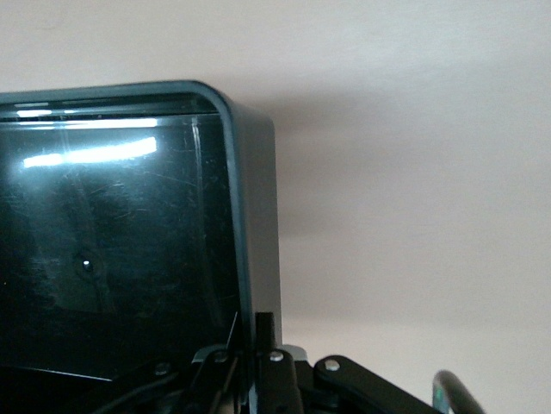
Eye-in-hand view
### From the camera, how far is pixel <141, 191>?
205 millimeters

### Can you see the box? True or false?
true

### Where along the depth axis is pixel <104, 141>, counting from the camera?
197 millimeters

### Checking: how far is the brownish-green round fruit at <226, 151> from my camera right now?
I can't spot any brownish-green round fruit.

